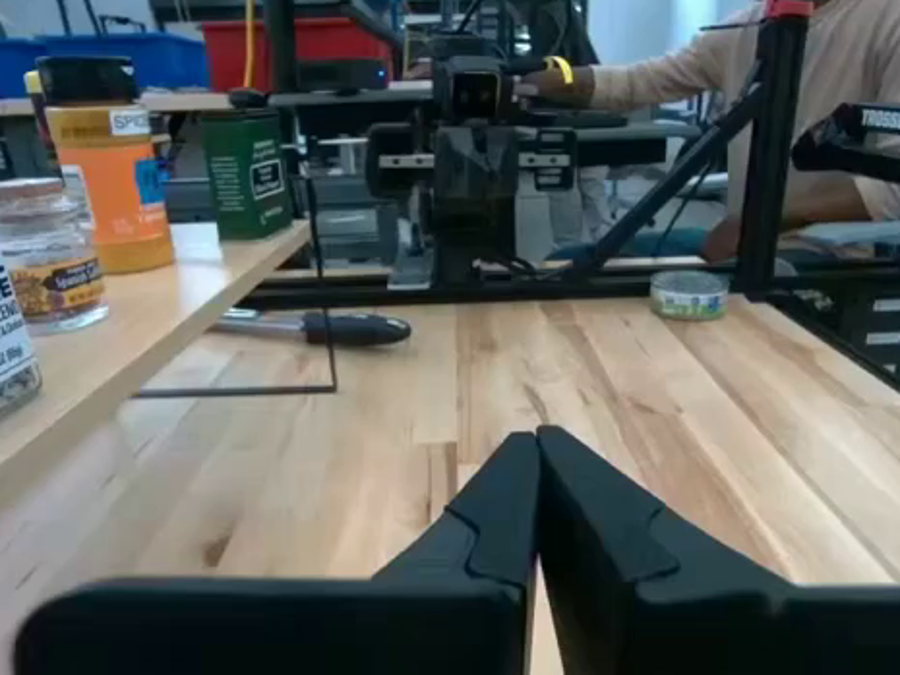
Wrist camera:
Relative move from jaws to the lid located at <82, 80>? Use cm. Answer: left 21.5 cm, up 7.6 cm, forward 24.5 cm
